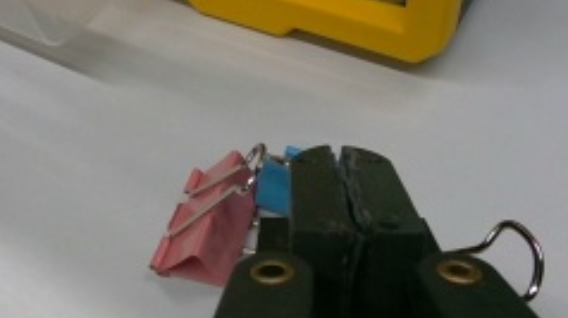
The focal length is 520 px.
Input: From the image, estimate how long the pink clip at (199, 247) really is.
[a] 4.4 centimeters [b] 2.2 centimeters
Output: a
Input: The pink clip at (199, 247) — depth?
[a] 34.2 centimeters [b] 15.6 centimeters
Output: b
